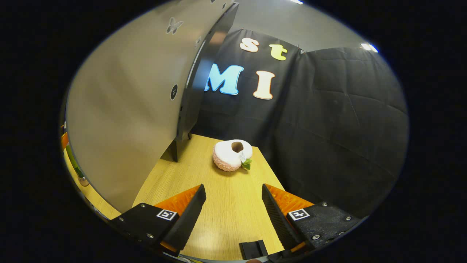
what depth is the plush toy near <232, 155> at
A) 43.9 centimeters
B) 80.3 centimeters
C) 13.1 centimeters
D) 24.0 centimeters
A
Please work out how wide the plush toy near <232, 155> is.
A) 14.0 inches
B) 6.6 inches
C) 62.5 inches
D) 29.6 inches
B
